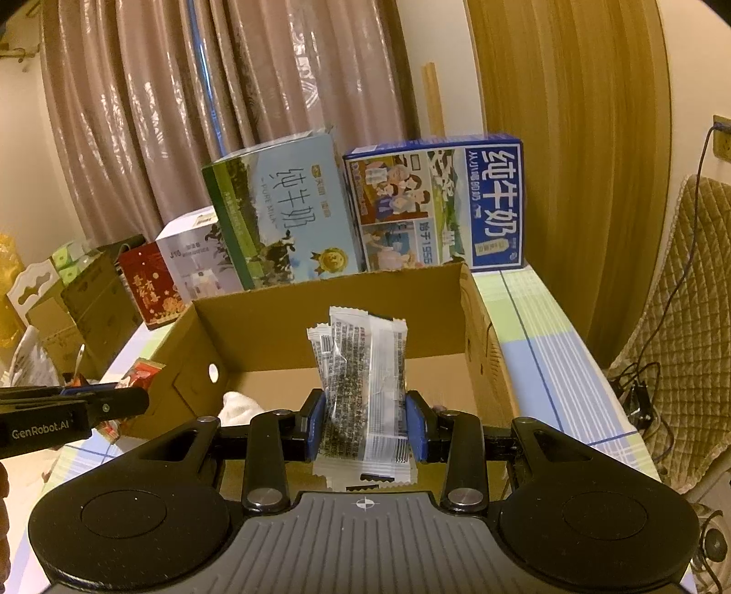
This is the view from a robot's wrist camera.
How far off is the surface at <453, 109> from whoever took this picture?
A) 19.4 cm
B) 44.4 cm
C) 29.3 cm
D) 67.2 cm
D
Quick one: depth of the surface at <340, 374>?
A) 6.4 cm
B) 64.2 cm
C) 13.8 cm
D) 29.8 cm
C
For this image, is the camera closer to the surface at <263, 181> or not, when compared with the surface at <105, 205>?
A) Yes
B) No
A
